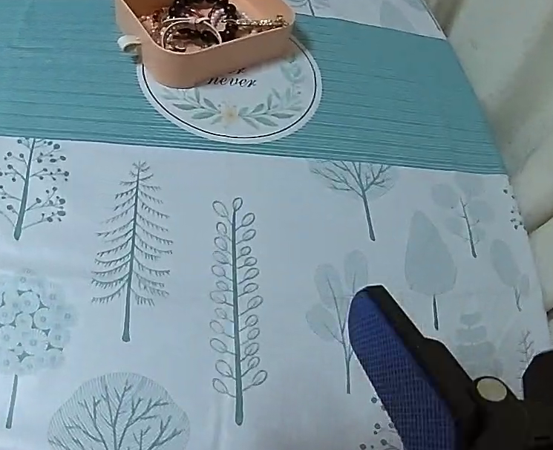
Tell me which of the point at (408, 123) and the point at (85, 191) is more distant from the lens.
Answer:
the point at (408, 123)
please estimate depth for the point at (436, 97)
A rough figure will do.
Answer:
approximately 21 in
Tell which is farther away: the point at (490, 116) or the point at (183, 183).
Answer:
the point at (490, 116)
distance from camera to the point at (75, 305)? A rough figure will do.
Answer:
approximately 13 in
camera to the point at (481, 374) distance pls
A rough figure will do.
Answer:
approximately 15 in
